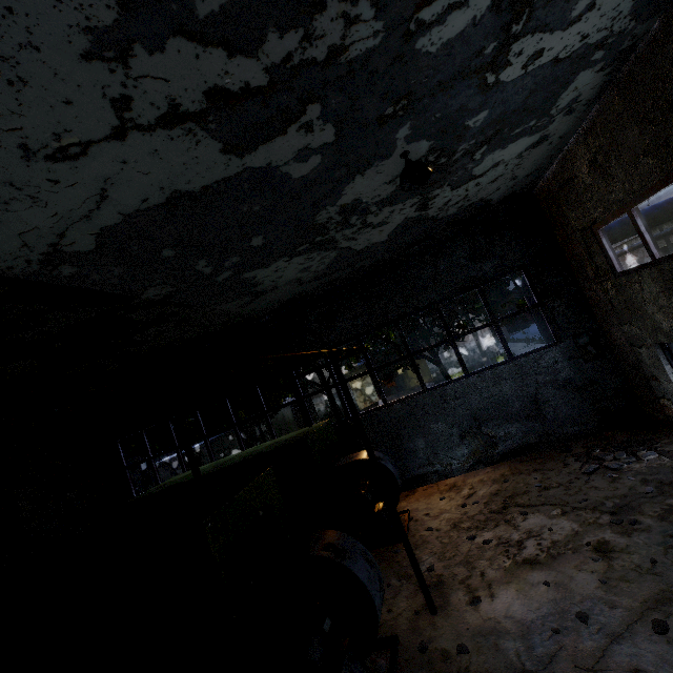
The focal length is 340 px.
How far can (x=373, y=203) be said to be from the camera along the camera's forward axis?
6496mm

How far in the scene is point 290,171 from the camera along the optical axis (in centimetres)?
460

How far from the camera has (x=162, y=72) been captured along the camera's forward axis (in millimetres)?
2738

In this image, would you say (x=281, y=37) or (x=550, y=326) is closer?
(x=281, y=37)

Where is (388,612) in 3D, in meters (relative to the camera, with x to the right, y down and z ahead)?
(0.90, 4.77, 5.82)

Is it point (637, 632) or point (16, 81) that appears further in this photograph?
point (637, 632)

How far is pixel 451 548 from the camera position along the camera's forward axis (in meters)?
6.85

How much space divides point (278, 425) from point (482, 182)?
24.4m

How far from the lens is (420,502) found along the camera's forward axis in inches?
369

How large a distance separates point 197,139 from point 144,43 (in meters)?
1.01

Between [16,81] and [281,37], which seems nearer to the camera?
[16,81]

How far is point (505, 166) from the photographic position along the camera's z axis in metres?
7.23

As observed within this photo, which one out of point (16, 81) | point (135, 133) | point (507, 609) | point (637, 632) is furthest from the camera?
point (507, 609)

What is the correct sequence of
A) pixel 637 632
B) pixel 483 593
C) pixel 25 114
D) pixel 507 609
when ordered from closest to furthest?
pixel 25 114 < pixel 637 632 < pixel 507 609 < pixel 483 593

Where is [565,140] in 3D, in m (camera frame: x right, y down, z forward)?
(4.84, -4.15, 7.12)

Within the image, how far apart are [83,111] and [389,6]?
2766mm

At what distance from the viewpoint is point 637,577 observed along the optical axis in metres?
4.64

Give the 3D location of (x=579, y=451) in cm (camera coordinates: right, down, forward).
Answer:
(625, 295, 863)

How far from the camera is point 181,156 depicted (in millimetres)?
3627

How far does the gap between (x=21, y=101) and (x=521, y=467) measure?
11141 millimetres

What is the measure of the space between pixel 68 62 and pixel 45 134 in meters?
0.73

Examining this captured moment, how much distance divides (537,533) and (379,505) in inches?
134

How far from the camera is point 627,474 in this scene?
6.95m
